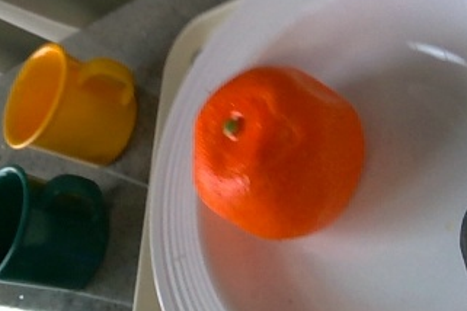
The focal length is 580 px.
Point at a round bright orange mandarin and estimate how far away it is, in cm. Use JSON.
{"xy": [280, 144], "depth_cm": 22.4}
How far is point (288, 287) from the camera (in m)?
0.253
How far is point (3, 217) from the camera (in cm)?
38.5
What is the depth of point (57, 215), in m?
0.369
